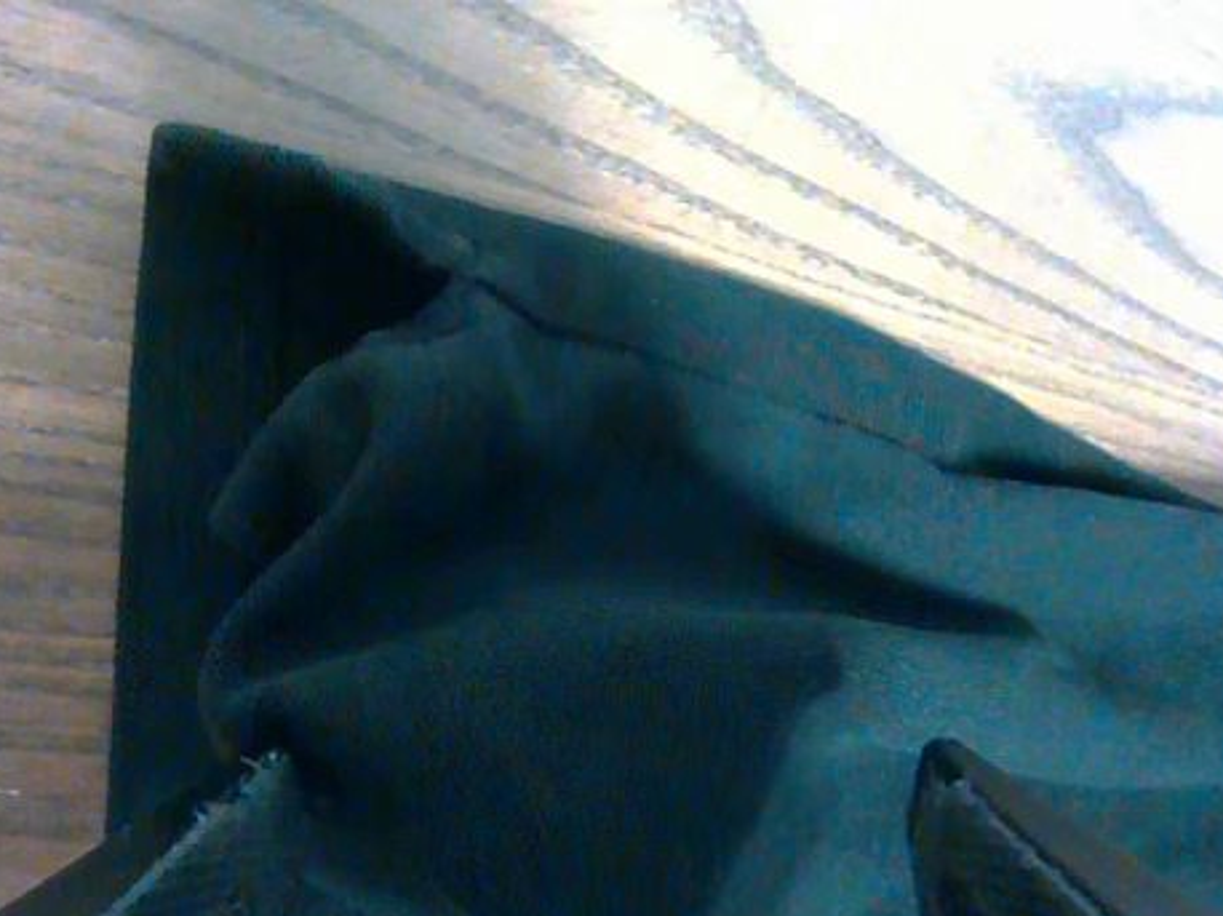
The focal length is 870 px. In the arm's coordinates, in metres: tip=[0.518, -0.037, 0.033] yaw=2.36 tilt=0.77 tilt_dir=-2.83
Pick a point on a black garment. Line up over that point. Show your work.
Black garment: at (639, 551)
Where the gripper would land: (523, 769)
Offset right in the picture: about 0.026 m
Offset up in the picture: about 0.032 m
Picture right, in the arm's axes = (cos(yaw), sin(yaw)) = (cos(2.36), sin(2.36)) = (-0.710, 0.704)
Picture up, in the arm's axes = (-sin(yaw), cos(yaw)) = (-0.704, -0.710)
Move = offset right * picture right + offset up * picture up = 0.026 * (-0.710, 0.704) + 0.032 * (-0.704, -0.710) = (-0.041, -0.004) m
New position = tip + move = (0.518, -0.037) + (-0.041, -0.004) = (0.477, -0.041) m
Length of the move = sqrt((-0.041)^2 + (-0.004)^2) = 0.041 m
Lined up before the move (within 0.02 m)? 0.041 >= 0.02, so no
